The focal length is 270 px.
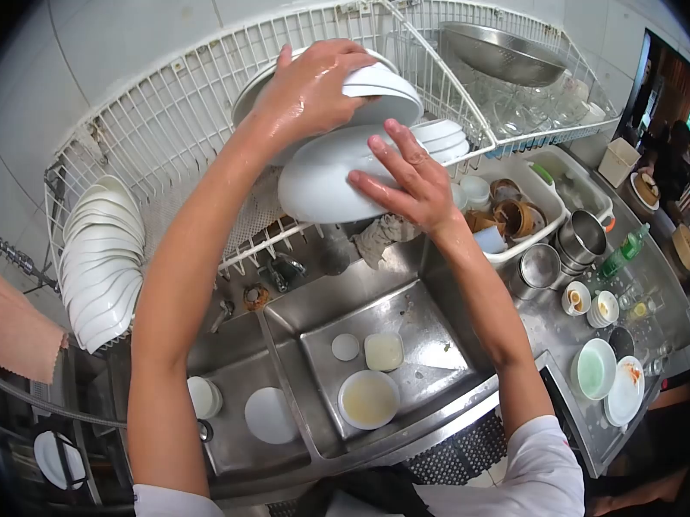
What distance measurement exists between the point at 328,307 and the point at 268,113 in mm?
967

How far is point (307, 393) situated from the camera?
0.955 meters

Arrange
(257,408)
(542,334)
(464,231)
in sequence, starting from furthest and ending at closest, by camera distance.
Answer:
1. (257,408)
2. (542,334)
3. (464,231)

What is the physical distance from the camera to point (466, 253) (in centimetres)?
31.8

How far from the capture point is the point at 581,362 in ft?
1.589

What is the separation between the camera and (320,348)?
106.6cm

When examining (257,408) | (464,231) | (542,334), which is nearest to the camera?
(464,231)

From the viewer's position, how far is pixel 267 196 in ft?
1.377

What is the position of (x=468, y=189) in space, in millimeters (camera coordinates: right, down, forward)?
(416, -235, 806)

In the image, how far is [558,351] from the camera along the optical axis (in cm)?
56.5

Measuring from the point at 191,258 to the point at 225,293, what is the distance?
0.714 m

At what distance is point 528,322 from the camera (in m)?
0.655

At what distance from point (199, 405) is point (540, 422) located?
45.09 inches

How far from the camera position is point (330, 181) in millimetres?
275

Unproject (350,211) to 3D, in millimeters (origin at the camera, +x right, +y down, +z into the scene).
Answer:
(6, -48, 272)

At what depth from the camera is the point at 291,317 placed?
1088 mm

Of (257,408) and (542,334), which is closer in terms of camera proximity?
(542,334)

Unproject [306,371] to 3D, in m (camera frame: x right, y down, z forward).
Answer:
(-0.159, 0.461, 1.003)

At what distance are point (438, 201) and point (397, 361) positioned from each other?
2.846ft

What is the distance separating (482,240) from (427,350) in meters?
0.573

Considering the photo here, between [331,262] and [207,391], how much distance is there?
2.518 feet
